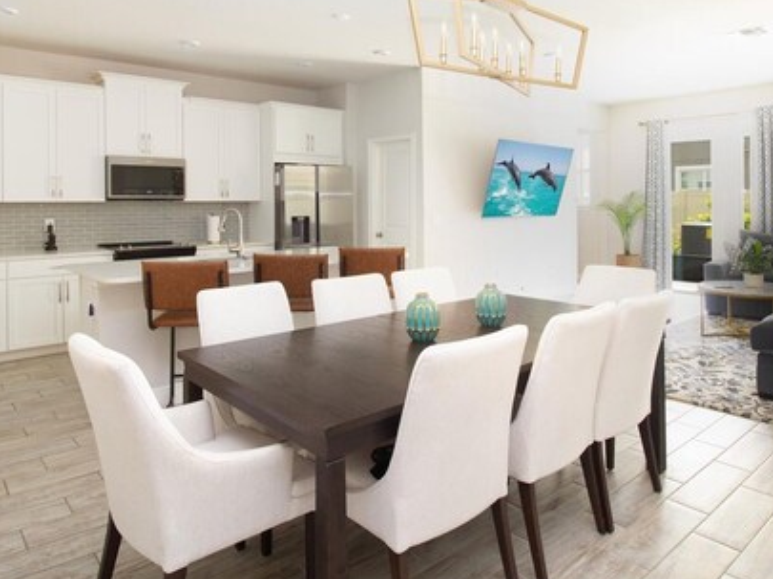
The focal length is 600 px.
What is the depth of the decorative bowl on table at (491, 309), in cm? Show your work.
Opposite edges: (491, 283), (491, 330)
True span ~ 21.7 cm
Span in pixels = 330 - 283 = 47 px
Distance = focal length * true span / span in pixels = 600 * 21.7 / 47 = 277.0 cm
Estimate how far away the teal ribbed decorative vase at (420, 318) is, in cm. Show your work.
Opposite edges: (422, 292), (422, 345)
True span ~ 21.7 cm
Span in pixels = 345 - 292 = 53 px
Distance = focal length * true span / span in pixels = 600 * 21.7 / 53 = 245.7 cm
